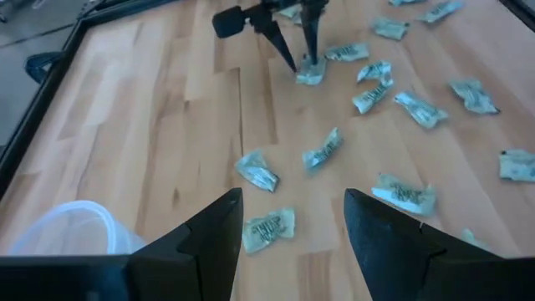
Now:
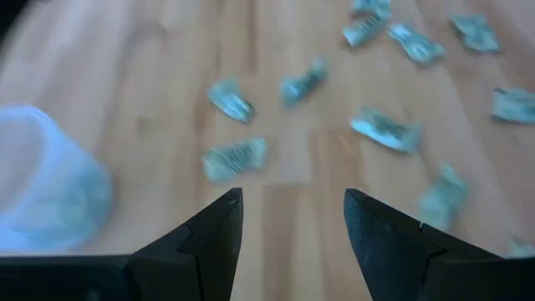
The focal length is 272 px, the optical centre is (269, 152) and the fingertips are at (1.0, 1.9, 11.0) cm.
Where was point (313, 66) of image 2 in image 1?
[328, 135]
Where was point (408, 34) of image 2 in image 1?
[411, 101]
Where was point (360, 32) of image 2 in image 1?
[368, 100]
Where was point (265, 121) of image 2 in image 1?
[291, 190]
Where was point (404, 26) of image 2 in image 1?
[407, 93]
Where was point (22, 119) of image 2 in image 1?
[77, 213]
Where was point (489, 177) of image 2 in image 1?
[507, 238]
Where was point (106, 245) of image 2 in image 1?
out of view
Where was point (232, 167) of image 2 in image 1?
[265, 237]
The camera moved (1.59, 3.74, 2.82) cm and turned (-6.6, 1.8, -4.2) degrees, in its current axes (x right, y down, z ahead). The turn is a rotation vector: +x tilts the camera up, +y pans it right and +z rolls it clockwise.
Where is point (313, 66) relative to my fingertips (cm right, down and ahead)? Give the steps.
Match in image 1: (328, 135)
Lens distortion: small
Corrected for the turn = (328, 135) rotated by (6.6, -1.8, 4.2) degrees = (322, 108)
Parallax in y = 108 − 66 = 42 px
Pixels from centre = 108 − 152 = -44 px
Depth = (focal length × move down − pixels from centre × move ahead) / parallax = (272 × 3.74 − (-44) × 2.82) / 42 = (1017.28 − (-124.08)) / 42 = 1141.36 / 42 = 27.2 cm
Right of the camera ≈ 4.3 cm
Down from the camera ≈ -8.7 cm
Offset = (right, down, depth) − fingertips = (4.3, -8.7, 27.2) − (1.0, 1.9, 11.0) = (3.3, -10.6, 16.2) cm
Would closing now pinch that exact spot? no
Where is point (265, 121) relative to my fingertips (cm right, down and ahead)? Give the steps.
Match in image 1: (291, 190)
Lens distortion: small
Corrected for the turn = (291, 190) rotated by (6.6, -1.8, 4.2) degrees = (281, 160)
Parallax in y = 160 − 121 = 39 px
Pixels from centre = 160 − 152 = 8 px
Depth = (focal length × move down − pixels from centre × move ahead) / parallax = (272 × 3.74 − 8 × 2.82) / 39 = (1017.28 − 22.56) / 39 = 994.72 / 39 = 25.5 cm
Right of the camera = (x − centre x) × depth / focal length = (265 − 269) × 25.5 / 272 = -0.4 cm
Down from the camera = (y − centre y) × depth / focal length = (121 − 152) × 25.5 / 272 = -2.9 cm
Offset = (right, down, depth) − fingertips = (-0.4, -2.9, 25.5) − (1.0, 1.9, 11.0) = (-1.4, -4.8, 14.5) cm
Would closing now pinch that exact spot? no
